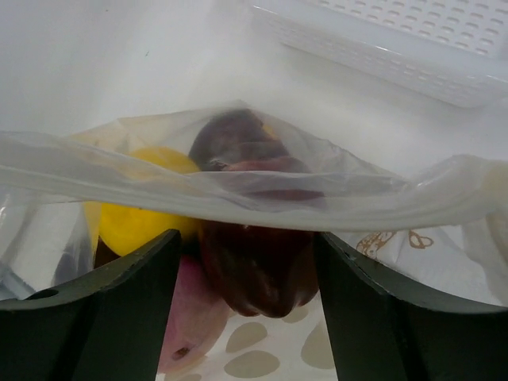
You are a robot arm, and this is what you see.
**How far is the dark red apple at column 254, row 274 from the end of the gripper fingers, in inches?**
0.8

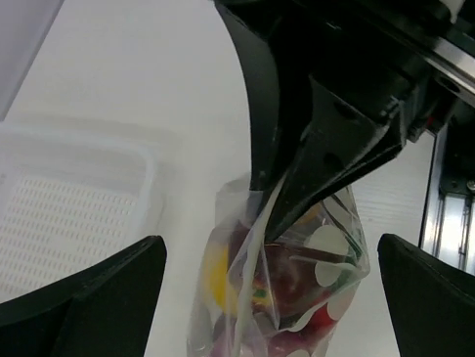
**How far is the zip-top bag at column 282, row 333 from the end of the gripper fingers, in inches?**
3.7

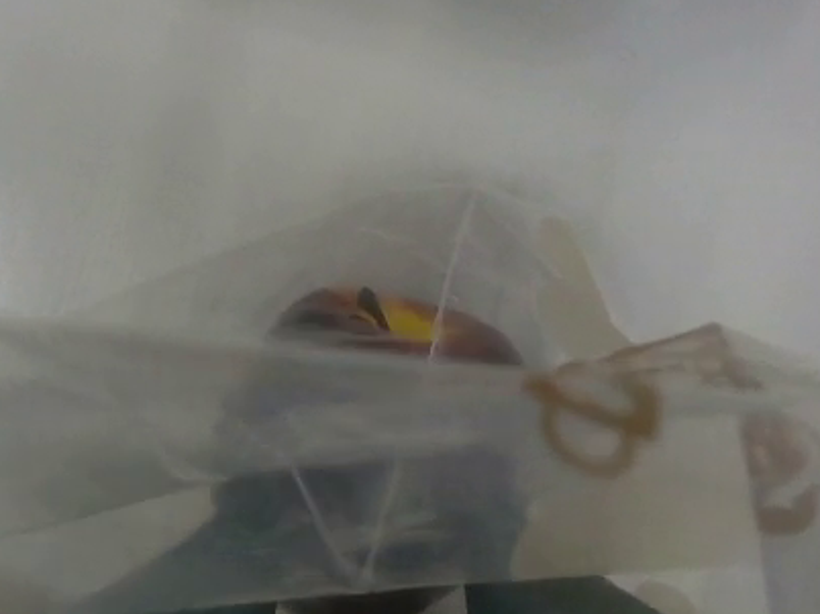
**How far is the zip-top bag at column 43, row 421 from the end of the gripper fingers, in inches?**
4.8

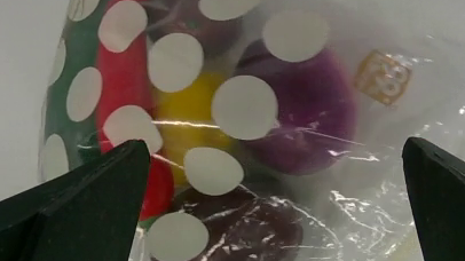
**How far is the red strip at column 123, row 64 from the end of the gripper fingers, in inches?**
4.3

